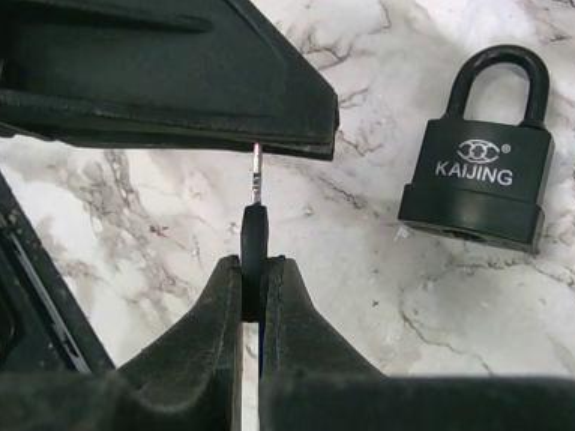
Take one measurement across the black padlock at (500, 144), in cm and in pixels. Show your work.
Actual size ≈ 5.2 cm
Edges: (426, 130), (551, 155)
Apparent size = √((551 - 426)² + (155 - 130)²) = 127 px
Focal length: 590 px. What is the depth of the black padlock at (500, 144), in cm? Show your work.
Depth = focal length × actual size / apparent size = 590 × 5.2 / 127 = 24.2 cm
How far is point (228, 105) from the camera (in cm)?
13.4
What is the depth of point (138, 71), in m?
0.135
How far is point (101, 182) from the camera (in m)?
0.390
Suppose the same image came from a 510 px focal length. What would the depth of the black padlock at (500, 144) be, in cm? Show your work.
Depth = focal length × actual size / apparent size = 510 × 5.2 / 127 = 20.9 cm
